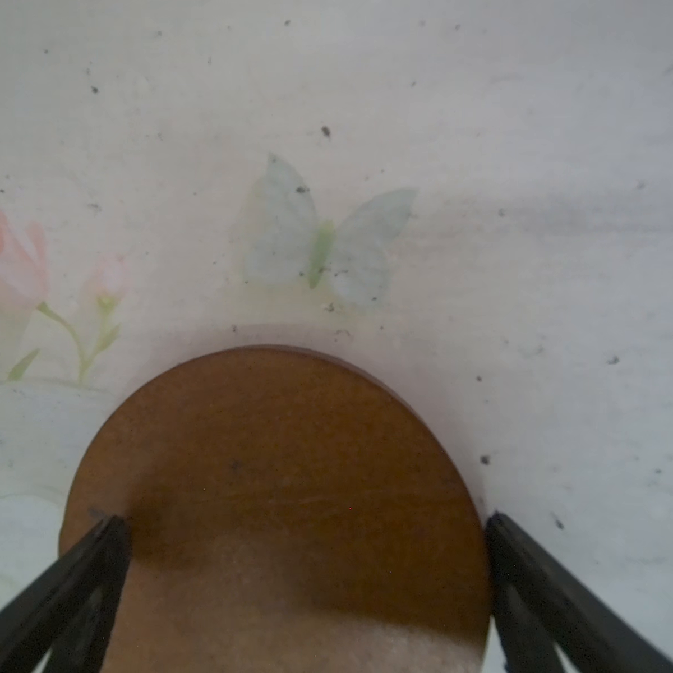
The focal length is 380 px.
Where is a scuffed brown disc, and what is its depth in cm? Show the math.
Location: (288, 494)
Edges: (66, 510), (474, 510)
Apparent span = 474 - 66 = 408 px
True span ~ 10.3 cm
Distance from the camera = focal length * true span / apparent span = 380 * 10.3 / 408 = 9.6 cm
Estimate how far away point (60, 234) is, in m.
0.11
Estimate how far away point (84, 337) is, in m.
0.11
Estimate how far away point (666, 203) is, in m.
0.09
